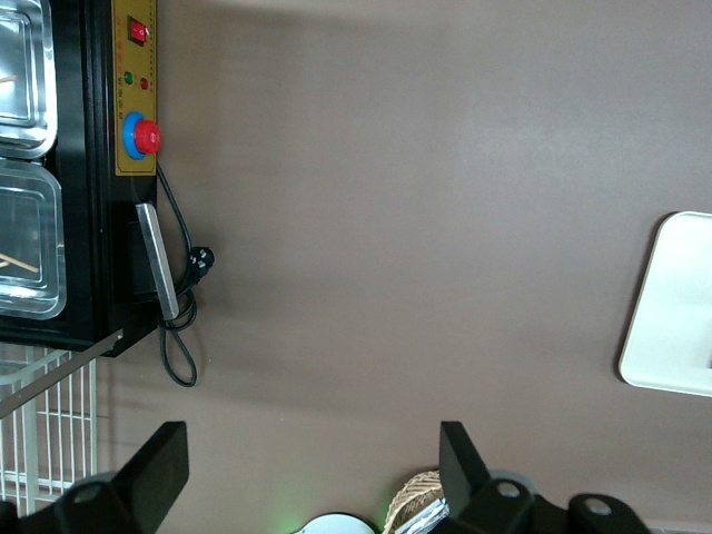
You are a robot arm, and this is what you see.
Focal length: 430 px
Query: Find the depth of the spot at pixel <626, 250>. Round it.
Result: Estimated at 58 cm.
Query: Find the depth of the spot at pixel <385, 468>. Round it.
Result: Estimated at 68 cm.
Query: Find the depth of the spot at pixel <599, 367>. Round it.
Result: Estimated at 62 cm.
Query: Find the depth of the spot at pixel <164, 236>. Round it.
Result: Estimated at 61 cm.
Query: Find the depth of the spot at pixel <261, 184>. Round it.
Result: Estimated at 59 cm.
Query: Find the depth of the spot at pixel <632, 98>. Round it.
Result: Estimated at 54 cm.
